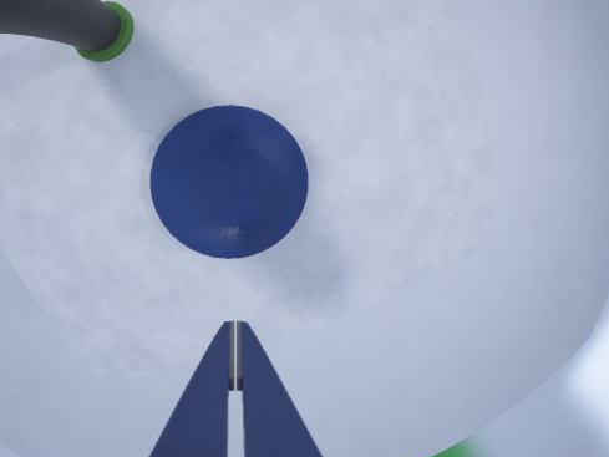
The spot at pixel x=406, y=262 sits 53 centimetres from the camera.
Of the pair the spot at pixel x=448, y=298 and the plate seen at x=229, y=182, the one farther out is the spot at pixel x=448, y=298.
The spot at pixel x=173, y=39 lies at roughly 31 centimetres from the camera.
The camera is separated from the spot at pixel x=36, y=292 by 39 centimetres.
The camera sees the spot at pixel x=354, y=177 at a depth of 44 centimetres.
